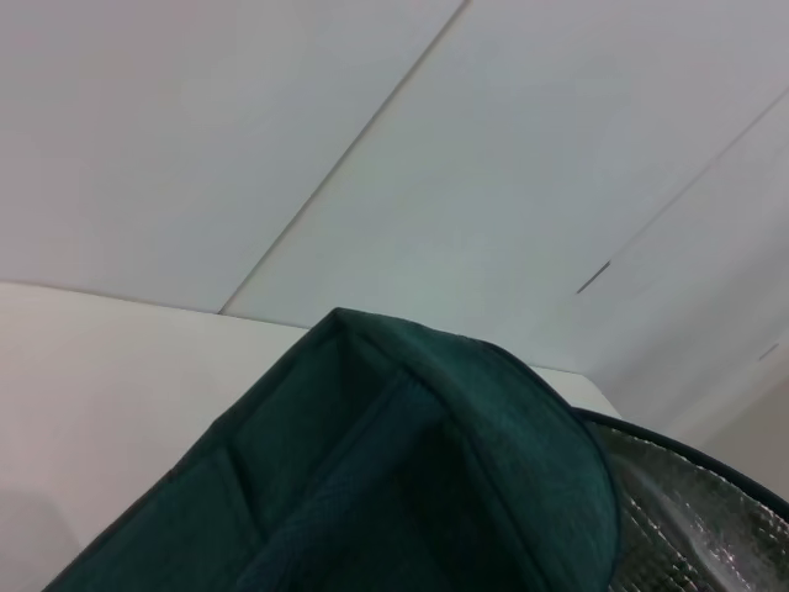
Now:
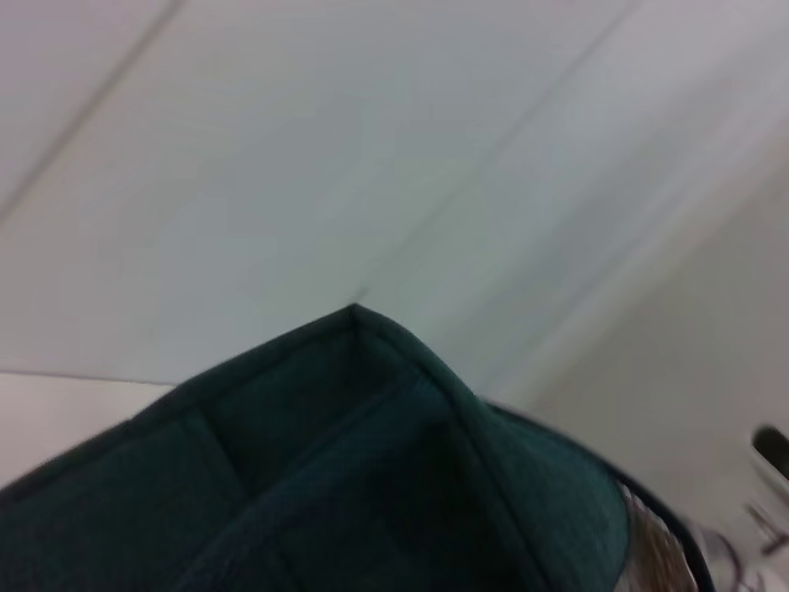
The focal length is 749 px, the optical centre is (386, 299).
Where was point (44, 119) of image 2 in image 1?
[361, 110]
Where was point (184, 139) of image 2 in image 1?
[467, 123]
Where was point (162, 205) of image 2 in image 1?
[441, 183]
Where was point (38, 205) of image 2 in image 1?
[347, 184]
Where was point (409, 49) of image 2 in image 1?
[684, 24]
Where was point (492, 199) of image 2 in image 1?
[751, 173]
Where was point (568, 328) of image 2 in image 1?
out of view
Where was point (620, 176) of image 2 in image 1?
out of view
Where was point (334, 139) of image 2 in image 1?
[599, 117]
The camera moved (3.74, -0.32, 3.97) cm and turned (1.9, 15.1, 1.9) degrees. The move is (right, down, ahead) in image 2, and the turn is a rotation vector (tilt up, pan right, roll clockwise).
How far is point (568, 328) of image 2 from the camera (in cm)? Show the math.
Same point in image 1: out of view, so can't triangulate
Depth by eye ≈ 142.4 cm
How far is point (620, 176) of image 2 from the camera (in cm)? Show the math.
Same point in image 1: out of view, so can't triangulate
Depth by eye ≈ 97.1 cm
